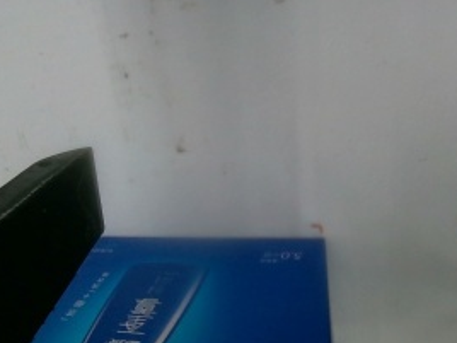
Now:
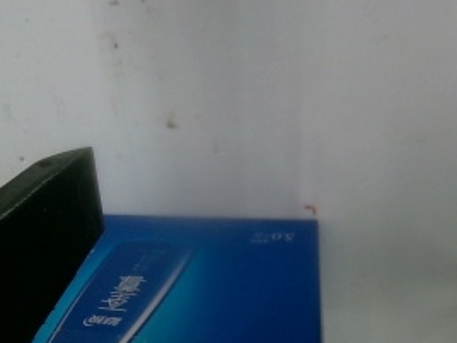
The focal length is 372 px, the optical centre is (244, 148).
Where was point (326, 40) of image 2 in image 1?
[327, 66]
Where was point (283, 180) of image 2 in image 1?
[290, 199]
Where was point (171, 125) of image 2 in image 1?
[180, 149]
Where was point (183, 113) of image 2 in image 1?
[191, 138]
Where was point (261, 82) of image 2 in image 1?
[266, 107]
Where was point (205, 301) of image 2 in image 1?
[219, 322]
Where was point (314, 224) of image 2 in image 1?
[321, 242]
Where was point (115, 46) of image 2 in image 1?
[125, 76]
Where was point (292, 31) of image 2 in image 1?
[295, 58]
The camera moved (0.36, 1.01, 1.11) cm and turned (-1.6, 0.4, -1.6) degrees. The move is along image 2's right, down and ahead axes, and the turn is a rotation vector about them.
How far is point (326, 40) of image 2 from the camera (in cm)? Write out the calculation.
In image 1: (327, 66)
Lens distortion: small
With the camera's turn undone = (327, 66) rotated by (1.6, -0.4, 1.6) degrees = (327, 58)
Disparity in y = 58 - 40 = 18 px
Pixels from centre = 58 - 148 = -90 px
Depth = (focal length · move down - pixels from centre · move ahead) / disparity = (372 · 1.01 - (-90) · 1.11) / 18 = (375.72 - (-99.9)) / 18 = 475.62 / 18 = 26.4 cm
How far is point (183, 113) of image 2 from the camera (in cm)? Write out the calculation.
In image 1: (191, 138)
Lens distortion: small
With the camera's turn undone = (191, 138) rotated by (1.6, -0.4, 1.6) degrees = (189, 126)
Disparity in y = 126 - 113 = 13 px
Pixels from centre = 126 - 148 = -22 px
Depth = (focal length · move down - pixels from centre · move ahead) / disparity = (372 · 1.01 - (-22) · 1.11) / 13 = (375.72 - (-24.42)) / 13 = 400.14 / 13 = 30.8 cm
